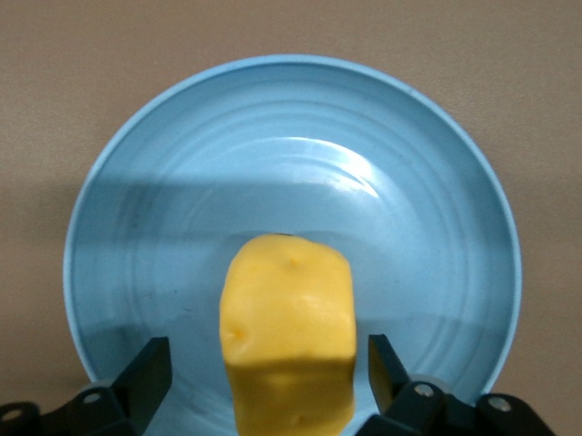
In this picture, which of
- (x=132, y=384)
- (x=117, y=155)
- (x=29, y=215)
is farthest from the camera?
(x=29, y=215)

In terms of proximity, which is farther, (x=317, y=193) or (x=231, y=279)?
(x=317, y=193)

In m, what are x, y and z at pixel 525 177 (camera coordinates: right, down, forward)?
(0.110, -0.020, 0.165)

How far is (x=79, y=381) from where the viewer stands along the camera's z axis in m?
0.183

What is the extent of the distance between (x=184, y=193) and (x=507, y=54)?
0.161 meters

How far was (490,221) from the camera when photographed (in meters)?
0.146

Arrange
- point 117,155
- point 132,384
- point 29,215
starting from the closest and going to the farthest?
point 132,384 → point 117,155 → point 29,215

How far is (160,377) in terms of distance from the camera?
13.9 cm

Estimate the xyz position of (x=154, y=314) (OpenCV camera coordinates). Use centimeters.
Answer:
(-6.8, 4.7, 17.1)

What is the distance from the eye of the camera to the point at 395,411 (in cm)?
9.6

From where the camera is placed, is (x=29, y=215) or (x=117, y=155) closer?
(x=117, y=155)

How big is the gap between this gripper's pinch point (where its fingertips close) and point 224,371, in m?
0.030

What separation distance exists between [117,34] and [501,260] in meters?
0.199

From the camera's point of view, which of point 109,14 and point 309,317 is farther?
point 109,14

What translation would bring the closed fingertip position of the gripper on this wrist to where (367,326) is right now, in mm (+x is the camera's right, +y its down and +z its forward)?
(47, -8, 5)

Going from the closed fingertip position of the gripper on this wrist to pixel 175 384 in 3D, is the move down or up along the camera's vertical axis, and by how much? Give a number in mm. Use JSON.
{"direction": "down", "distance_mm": 23}

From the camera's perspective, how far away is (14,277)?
6.96 inches

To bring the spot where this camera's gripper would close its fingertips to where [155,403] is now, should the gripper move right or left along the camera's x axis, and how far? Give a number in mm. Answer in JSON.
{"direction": "left", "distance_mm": 42}

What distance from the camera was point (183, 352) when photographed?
174mm

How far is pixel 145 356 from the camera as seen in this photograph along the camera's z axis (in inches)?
5.25

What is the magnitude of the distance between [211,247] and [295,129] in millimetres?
68

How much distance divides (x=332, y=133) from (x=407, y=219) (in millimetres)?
52

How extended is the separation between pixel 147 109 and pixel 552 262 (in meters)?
0.199

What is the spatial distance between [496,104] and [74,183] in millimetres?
204

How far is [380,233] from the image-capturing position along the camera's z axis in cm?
16.4

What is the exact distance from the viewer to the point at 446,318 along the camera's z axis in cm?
16.2

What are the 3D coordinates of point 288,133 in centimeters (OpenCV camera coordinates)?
(-0.2, -3.9, 15.8)
